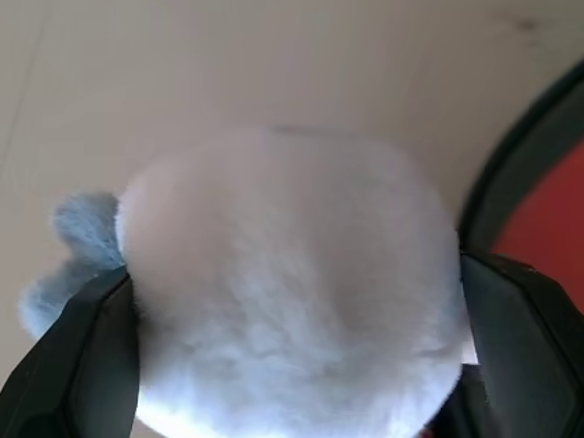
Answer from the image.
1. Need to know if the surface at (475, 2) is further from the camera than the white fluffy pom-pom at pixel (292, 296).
Yes
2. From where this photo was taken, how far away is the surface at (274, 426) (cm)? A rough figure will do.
~11 centimetres
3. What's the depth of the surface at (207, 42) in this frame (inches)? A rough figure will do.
~12 inches
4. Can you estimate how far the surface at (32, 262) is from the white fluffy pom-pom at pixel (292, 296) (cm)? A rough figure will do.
~26 centimetres
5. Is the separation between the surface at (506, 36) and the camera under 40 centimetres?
Yes
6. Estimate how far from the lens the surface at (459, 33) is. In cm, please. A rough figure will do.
~21 centimetres
